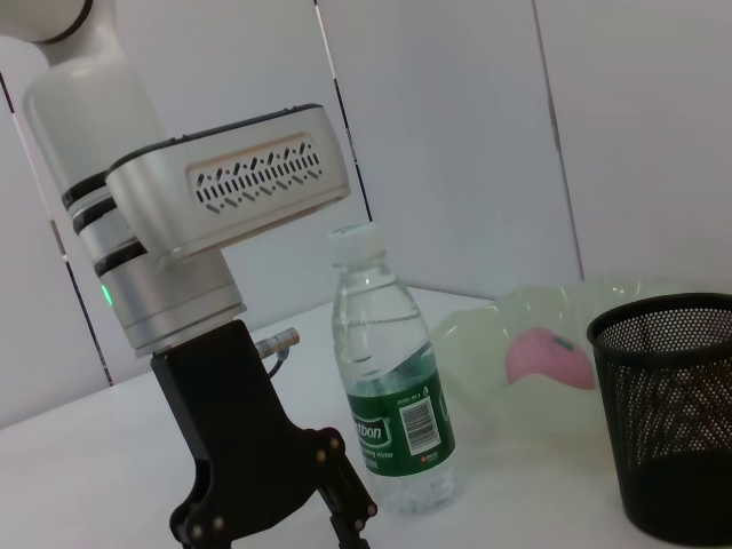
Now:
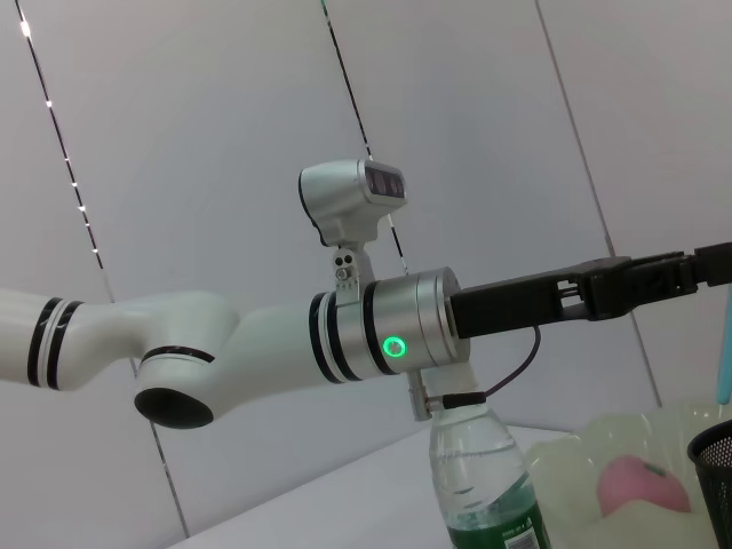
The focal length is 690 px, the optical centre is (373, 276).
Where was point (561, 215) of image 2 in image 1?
[505, 75]
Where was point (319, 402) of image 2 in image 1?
[249, 259]
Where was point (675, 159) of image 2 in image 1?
[628, 18]
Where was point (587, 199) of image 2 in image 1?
[533, 58]
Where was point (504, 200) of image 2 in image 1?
[450, 55]
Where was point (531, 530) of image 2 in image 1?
[427, 398]
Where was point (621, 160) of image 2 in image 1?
[573, 16]
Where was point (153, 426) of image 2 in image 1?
[71, 275]
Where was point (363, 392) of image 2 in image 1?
[295, 252]
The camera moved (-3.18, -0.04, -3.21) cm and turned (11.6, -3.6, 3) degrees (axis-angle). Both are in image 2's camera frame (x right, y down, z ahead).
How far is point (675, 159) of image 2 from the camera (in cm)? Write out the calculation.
In image 1: (628, 18)
Lens distortion: small
Corrected for the turn = (628, 18) rotated by (-11.6, 3.6, -3) degrees = (653, 150)
Disparity in x = 653 − 675 = -22 px
Pixels from centre = 653 − 373 = 280 px
Depth = (focal length × move right − pixels from centre × move ahead) ÷ disparity = (690 × (-3.18) − 280 × (-3.21)) ÷ (-22) = (-2194.2 − (-898.8)) ÷ (-22) = -1295.4 ÷ (-22) = 58.9 cm
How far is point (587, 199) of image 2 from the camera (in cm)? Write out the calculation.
In image 1: (533, 58)
Lens distortion: small
Corrected for the turn = (533, 58) rotated by (-11.6, 3.6, -3) degrees = (564, 193)
Disparity in x = 564 − 587 = -23 px
Pixels from centre = 564 − 373 = 191 px
Depth = (focal length × move right − pixels from centre × move ahead) ÷ disparity = (690 × (-3.18) − 191 × (-3.21)) ÷ (-23) = (-2194.2 − (-613.11)) ÷ (-23) = -1581.09 ÷ (-23) = 68.7 cm
